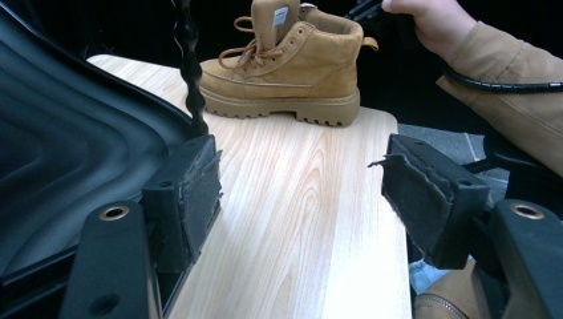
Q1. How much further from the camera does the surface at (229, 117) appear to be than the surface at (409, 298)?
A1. about 17.7 centimeters

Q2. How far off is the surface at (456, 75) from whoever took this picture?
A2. about 40.3 centimeters

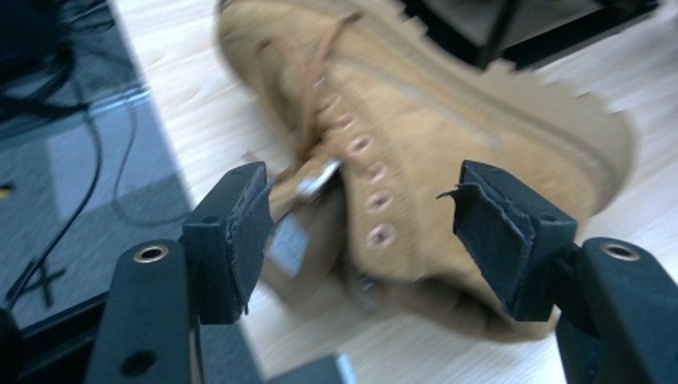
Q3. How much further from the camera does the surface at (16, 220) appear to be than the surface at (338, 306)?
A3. about 72.4 centimeters

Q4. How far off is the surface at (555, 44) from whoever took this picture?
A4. about 33.7 centimeters

